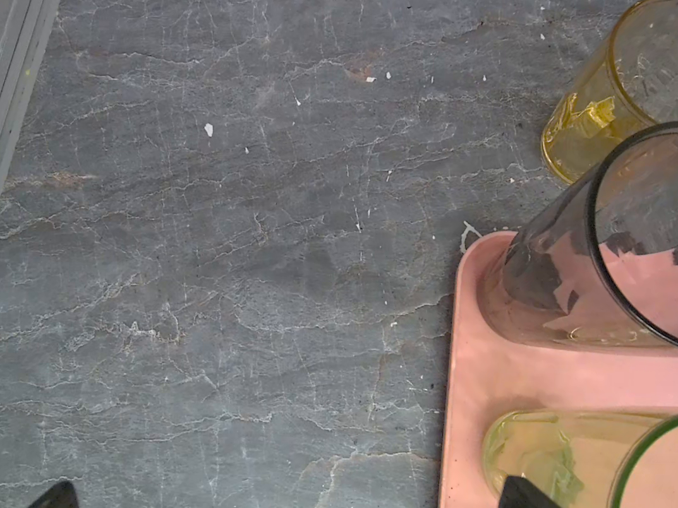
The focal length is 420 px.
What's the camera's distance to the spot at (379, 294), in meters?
Roughly 0.299 meters.
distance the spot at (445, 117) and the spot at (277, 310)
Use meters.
Looks like 0.185 meters.
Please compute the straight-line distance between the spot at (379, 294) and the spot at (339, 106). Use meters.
Best guess: 0.138 meters.
